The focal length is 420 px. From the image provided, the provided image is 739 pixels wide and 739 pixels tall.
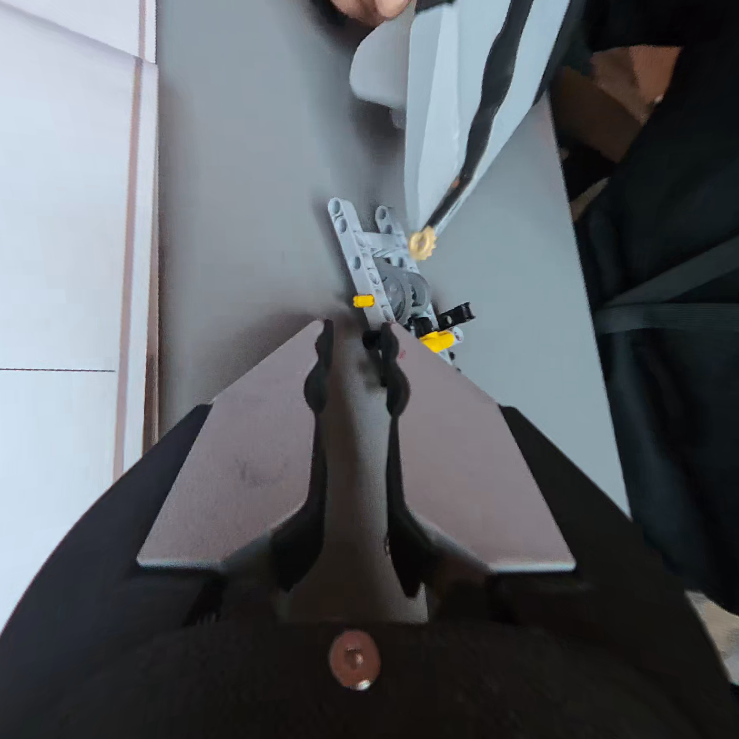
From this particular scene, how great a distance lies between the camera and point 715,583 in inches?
11.79

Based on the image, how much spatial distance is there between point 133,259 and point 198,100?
0.288ft

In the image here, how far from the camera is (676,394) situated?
28.1cm

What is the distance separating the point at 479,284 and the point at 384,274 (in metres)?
0.08

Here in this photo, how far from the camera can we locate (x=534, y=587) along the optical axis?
0.06 meters

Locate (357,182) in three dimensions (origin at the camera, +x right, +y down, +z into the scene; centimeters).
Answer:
(-0.6, -9.2, 20.5)

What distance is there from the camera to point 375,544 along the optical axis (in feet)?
0.53

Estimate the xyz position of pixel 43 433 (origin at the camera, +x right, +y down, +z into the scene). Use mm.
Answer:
(-85, 16, 109)

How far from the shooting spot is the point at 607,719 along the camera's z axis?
0.05 m

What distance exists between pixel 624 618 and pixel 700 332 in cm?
26.5

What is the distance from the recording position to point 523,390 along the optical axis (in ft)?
0.76

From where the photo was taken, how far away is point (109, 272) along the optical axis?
12.2 centimetres

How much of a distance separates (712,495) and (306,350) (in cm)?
29.4

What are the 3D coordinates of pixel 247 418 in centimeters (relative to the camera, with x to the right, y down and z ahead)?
(-2.6, 1.0, 9.1)

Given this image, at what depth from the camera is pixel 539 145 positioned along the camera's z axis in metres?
0.32

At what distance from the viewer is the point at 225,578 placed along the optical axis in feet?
0.21
